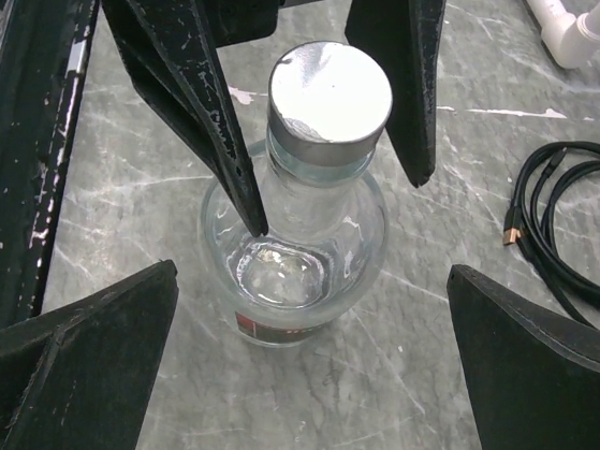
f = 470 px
Operator: I'd like the distance from the camera to the spot at (138, 291). Give it in mm. Tell me briefly.
Robot: Looks like 125 mm.
Operator: Distance from the spot at (496, 285) to the spot at (191, 205)? Give it in mm. Answer in a sentence.
Robot: It's about 276 mm.
Operator: does the spot at (496, 285) sit closer to the lens than the spot at (553, 92) does
Robot: Yes.
Operator: Compared to the spot at (18, 284), how much farther from the lens is the spot at (569, 165)? Give it in mm. Answer in a sentence.
Robot: The gap is 80 mm.
Operator: Could you tell me how far apart the spot at (138, 291) and the spot at (553, 92) really are? Give it in mm. Tell me briefly.
Robot: Approximately 448 mm.
Operator: depth from camera for the spot at (107, 198)
Give it in mm. Tell me briefly.
Robot: 356 mm or so.
Operator: Less than 800 mm between the lens and the spot at (191, 205)?
Robot: Yes.
Operator: Using depth, how far is the spot at (107, 198) from the spot at (569, 165)? Give it in mm. Tell me briefly.
Robot: Roughly 394 mm in a straight line.
